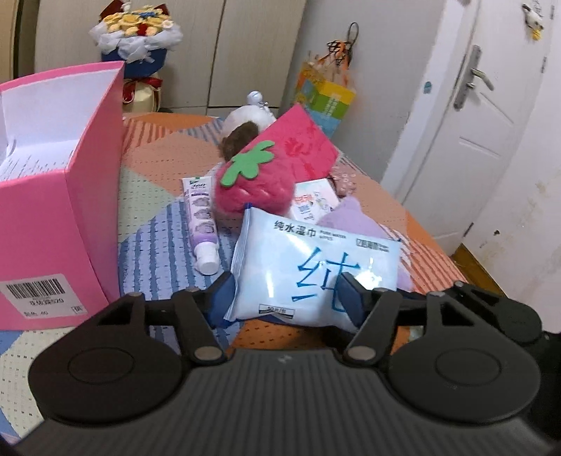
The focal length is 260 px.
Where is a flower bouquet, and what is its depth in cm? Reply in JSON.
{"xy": [137, 39], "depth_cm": 45.6}
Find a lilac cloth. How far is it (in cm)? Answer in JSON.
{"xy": [354, 225], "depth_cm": 21.3}
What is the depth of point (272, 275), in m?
0.152
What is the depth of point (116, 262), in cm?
16.0
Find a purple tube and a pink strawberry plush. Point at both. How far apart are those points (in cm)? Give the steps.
Purple tube: pixel (202, 221), depth: about 20.3 cm
Pink strawberry plush: pixel (256, 186), depth: about 17.9 cm
Gap across the image: about 5.3 cm
Depth gap = 20.3 - 17.9 = 2.4 cm
Straight-line distance = sqrt(gap across the image^2 + depth gap^2) = sqrt(5.3^2 + 2.4^2) = 5.8 cm
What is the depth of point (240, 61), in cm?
89.2
